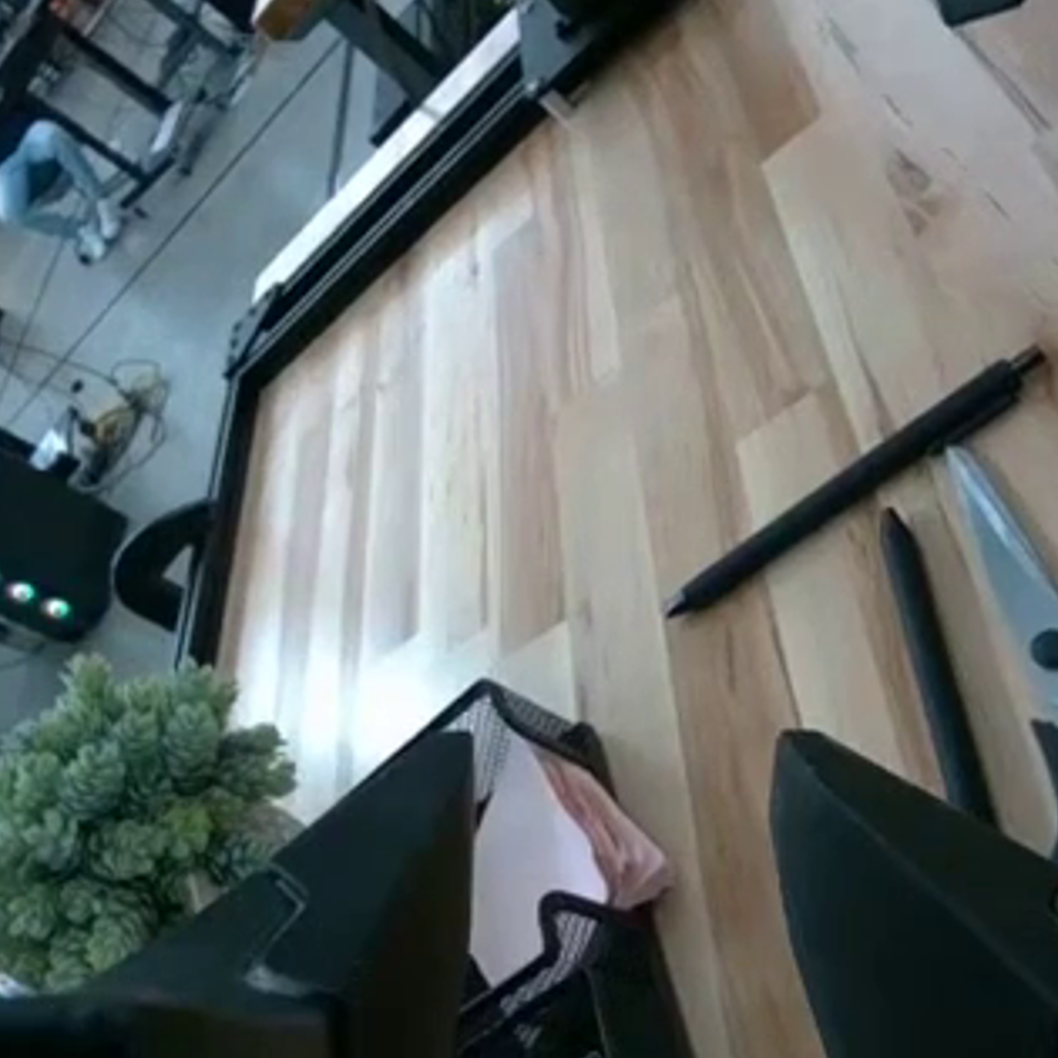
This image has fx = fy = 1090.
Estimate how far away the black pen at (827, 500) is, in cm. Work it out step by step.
Real span ~ 14.4 cm
Edge pixels: (667, 608), (1042, 358)
Span in pixels = sqrt((1042 - 667)**2 + (608 - 358)**2) = 451 px
Depth = focal length * real span / span in pixels = 1090 * 14.4 / 451 = 34.8 cm
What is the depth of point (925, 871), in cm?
7.4
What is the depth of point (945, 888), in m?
0.07
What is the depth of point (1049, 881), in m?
0.07
